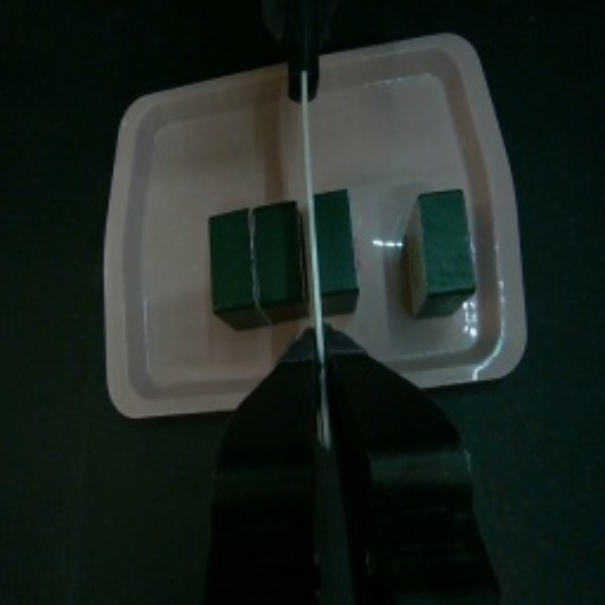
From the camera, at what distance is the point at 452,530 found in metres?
0.072

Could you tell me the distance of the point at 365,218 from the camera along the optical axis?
0.580 ft

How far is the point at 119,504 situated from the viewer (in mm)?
167

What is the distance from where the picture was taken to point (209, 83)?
196 mm

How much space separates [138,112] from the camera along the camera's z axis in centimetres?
19.6

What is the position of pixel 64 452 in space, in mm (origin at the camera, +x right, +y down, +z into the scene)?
(-113, 54, 174)

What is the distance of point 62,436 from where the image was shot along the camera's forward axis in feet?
0.576

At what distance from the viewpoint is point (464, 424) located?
0.513 ft

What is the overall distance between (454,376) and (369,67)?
0.121 m

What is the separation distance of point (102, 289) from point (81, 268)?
16 millimetres

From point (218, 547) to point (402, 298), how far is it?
121mm

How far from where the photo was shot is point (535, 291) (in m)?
0.164

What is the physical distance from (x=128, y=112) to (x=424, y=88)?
0.508ft

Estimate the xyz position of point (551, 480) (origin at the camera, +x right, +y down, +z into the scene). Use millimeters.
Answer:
(100, 55, 149)

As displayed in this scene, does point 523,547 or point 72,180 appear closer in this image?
point 523,547

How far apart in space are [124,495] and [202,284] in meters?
0.080

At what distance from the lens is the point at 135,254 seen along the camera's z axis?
0.606ft

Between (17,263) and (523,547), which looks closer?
(523,547)

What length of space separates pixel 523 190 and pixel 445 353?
71mm

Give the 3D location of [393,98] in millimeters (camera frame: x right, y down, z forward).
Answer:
(45, -77, 187)

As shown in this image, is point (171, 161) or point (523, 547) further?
point (171, 161)
